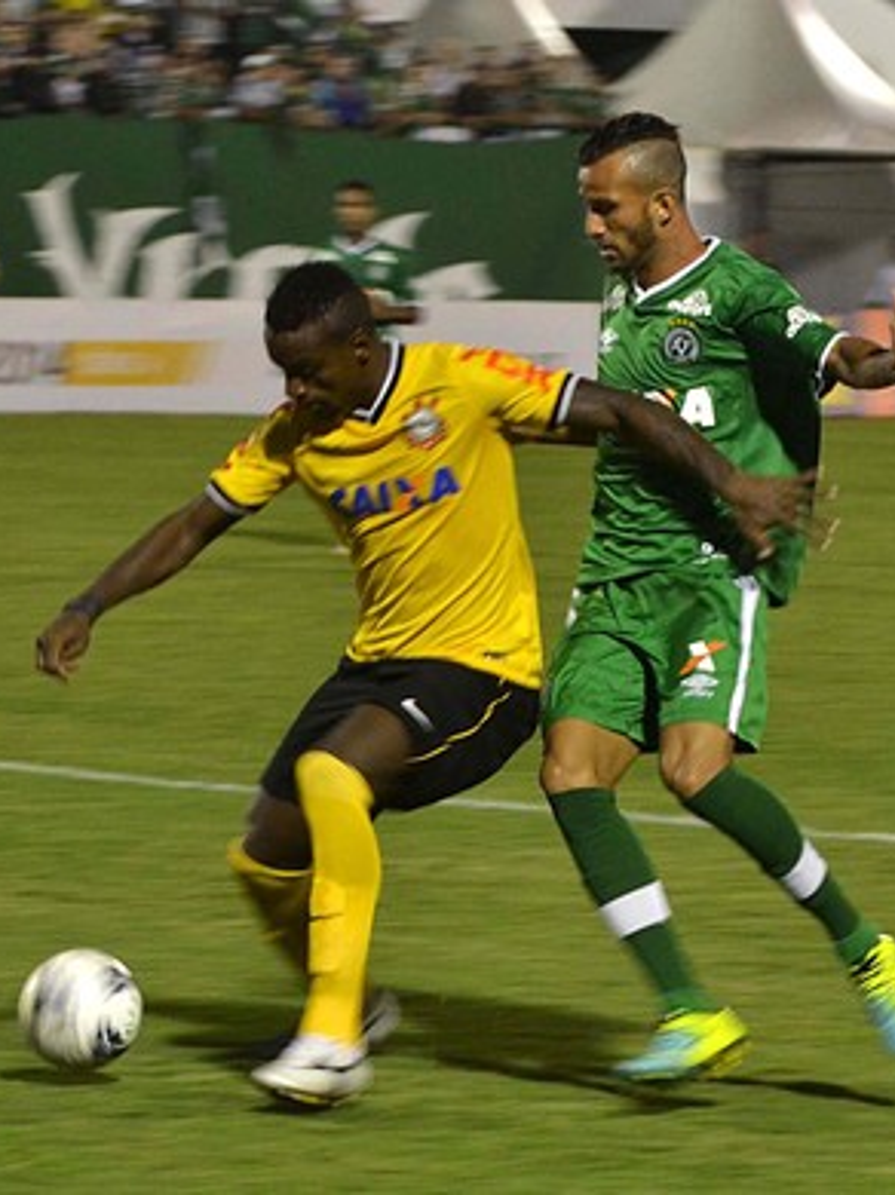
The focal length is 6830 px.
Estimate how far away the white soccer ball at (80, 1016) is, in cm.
1506.2
